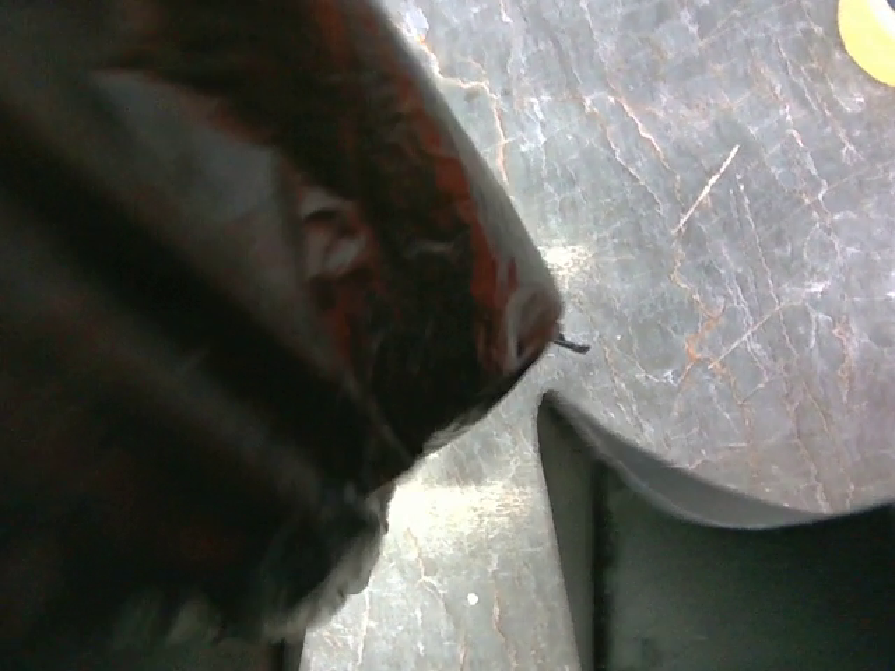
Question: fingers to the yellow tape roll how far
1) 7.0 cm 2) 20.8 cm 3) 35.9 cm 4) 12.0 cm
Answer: 3)

